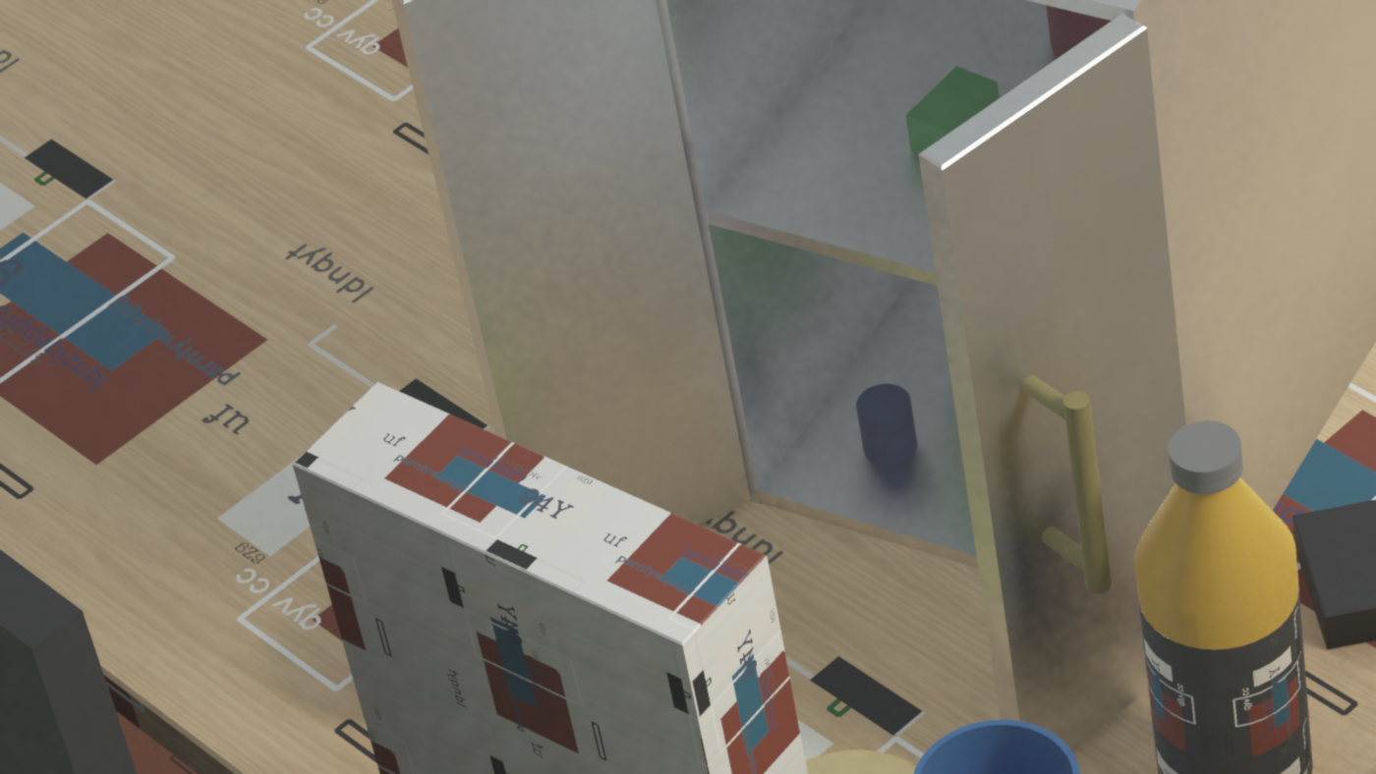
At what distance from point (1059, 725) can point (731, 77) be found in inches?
12.76

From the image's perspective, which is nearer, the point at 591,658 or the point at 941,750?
the point at 591,658

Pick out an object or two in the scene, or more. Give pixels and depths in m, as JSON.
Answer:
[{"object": "cylinder", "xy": [887, 424], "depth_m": 2.255}, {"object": "bottle", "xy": [1222, 619], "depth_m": 1.985}]

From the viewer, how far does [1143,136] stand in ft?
6.40

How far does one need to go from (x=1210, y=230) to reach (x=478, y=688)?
1.243 feet

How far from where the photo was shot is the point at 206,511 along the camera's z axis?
2.33 m

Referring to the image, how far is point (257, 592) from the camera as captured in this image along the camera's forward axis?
228.5 cm

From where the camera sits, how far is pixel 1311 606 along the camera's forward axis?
2.18 meters

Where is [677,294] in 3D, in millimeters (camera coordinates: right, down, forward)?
(-5, -42, 2175)

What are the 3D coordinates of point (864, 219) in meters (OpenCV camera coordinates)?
(0.079, -0.075, 2.130)

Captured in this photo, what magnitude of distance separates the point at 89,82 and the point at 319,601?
43.4 cm

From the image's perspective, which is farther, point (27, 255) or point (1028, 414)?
point (27, 255)

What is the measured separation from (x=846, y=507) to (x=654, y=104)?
25.7 cm

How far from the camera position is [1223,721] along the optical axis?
2.03 metres

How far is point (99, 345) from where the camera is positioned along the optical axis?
2428 millimetres

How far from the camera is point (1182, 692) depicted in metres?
2.02

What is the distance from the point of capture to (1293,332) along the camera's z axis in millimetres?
2192

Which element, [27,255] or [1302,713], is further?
[27,255]
